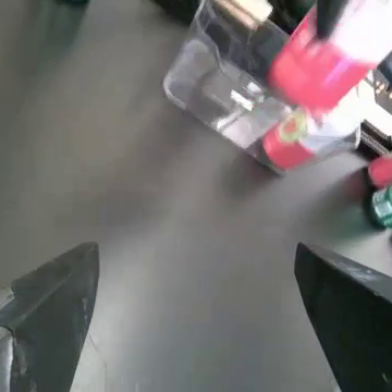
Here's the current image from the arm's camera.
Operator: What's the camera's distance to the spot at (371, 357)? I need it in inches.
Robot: Around 3.0 in.
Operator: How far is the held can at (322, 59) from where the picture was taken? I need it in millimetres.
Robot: Close to 262 mm.
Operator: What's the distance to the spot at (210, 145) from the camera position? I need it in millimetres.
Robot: 480 mm or so.
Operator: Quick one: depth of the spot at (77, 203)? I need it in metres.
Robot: Roughly 0.341 m.
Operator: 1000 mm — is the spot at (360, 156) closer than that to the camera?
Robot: Yes.
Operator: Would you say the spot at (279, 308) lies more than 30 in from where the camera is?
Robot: No.
